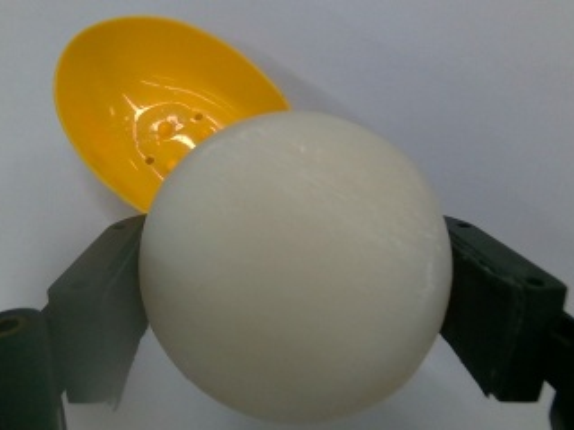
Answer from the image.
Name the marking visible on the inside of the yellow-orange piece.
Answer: Small round holes
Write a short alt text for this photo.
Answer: White ball between dark gripper jaws, near a yellow-orange bowl
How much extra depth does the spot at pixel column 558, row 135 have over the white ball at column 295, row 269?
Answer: 13.0 centimetres
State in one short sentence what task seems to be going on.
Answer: A gripper is holding a white ball above a pale surface.
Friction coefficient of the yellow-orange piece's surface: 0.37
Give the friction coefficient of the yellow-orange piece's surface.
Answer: 0.37
